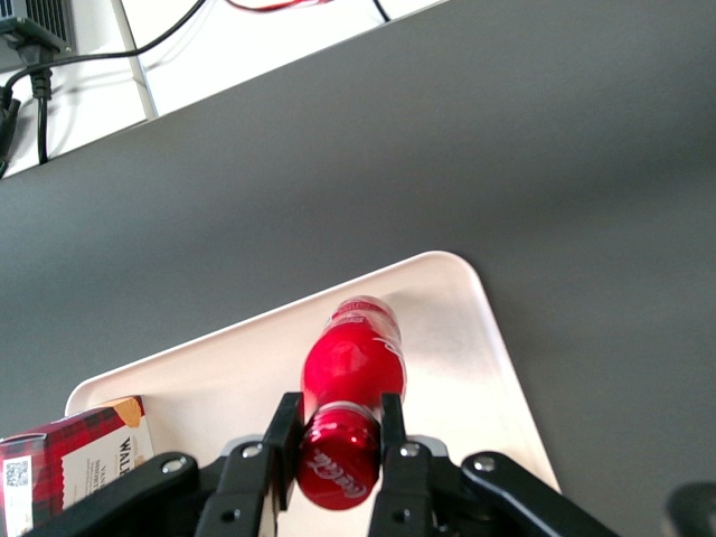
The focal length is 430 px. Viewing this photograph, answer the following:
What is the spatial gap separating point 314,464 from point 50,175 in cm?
40.4

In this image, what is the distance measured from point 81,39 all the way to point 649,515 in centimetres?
63.1

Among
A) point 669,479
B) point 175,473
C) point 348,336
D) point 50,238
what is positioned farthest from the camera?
point 50,238

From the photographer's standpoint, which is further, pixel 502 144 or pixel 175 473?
pixel 502 144

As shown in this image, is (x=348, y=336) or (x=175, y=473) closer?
(x=175, y=473)

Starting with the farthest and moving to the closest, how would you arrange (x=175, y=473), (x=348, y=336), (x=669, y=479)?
1. (x=669, y=479)
2. (x=348, y=336)
3. (x=175, y=473)

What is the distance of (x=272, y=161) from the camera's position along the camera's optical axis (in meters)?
0.365

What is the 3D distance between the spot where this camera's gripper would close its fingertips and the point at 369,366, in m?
0.032

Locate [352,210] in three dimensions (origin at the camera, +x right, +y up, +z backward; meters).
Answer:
(-0.009, 0.048, -0.355)

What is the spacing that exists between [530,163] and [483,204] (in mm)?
48

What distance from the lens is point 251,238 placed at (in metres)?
0.365

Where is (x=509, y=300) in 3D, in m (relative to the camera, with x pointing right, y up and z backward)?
(0.115, -0.025, -0.338)

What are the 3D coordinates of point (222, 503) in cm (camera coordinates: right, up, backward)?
(-2.8, -4.6, -8.4)

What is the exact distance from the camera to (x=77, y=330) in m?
0.383

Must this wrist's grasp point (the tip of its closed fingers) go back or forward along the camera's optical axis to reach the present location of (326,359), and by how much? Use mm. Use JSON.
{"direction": "forward", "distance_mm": 32}

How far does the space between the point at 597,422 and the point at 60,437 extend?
38.6 cm

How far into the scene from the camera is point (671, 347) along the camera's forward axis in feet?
1.055

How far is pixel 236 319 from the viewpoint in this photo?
0.365 meters

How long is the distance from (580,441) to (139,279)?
0.387 meters

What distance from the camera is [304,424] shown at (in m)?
0.145

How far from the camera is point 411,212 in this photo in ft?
1.145

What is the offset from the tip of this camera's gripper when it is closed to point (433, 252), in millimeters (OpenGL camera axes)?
(65, 66, -184)

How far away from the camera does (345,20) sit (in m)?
0.370

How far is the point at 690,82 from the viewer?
0.326 m

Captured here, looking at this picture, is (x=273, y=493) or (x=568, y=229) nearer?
(x=273, y=493)

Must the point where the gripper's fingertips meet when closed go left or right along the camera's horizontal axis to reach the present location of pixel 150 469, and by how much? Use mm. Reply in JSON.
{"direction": "left", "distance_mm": 41}

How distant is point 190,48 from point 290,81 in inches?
4.14
